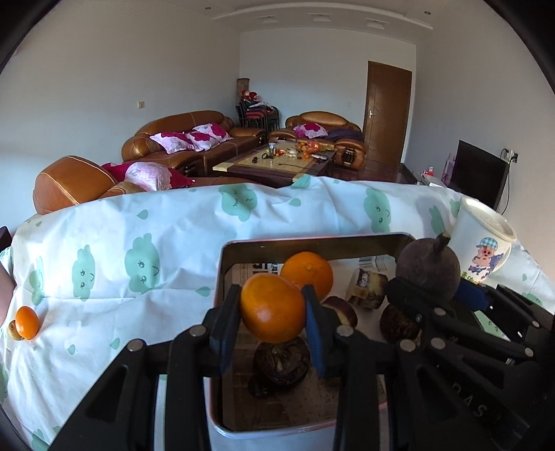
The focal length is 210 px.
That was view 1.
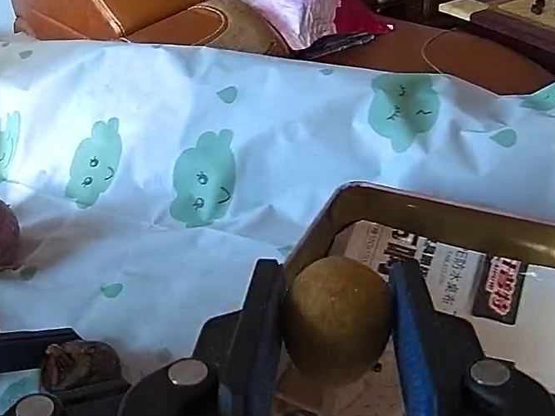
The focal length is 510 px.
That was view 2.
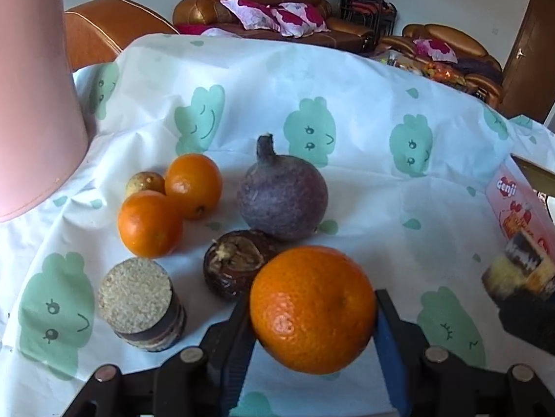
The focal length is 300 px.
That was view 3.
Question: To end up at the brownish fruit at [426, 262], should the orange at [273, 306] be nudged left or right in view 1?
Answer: Right

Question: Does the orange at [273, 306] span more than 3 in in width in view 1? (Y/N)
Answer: N

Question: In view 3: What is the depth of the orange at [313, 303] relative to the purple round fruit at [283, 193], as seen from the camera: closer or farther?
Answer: Closer

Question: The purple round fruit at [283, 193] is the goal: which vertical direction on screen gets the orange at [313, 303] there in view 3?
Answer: Up

